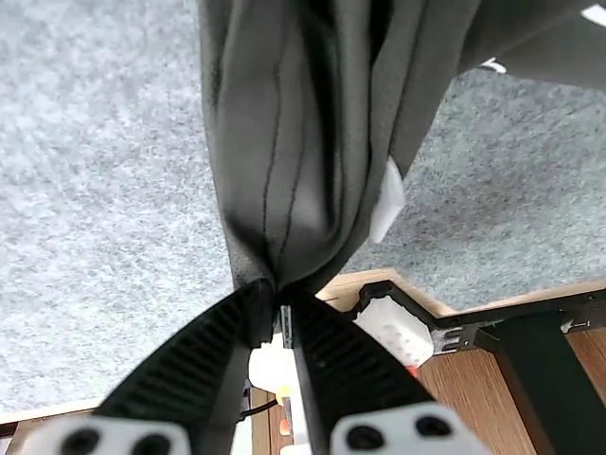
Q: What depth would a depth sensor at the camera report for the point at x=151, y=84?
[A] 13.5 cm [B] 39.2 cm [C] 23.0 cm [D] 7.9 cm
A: A
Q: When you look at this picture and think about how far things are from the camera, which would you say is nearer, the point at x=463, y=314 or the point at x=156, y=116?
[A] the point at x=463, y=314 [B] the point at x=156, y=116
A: B
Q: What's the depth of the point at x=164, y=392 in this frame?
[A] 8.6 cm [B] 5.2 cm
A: A
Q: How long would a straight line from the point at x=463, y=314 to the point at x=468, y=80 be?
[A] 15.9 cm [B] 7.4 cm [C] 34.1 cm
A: A
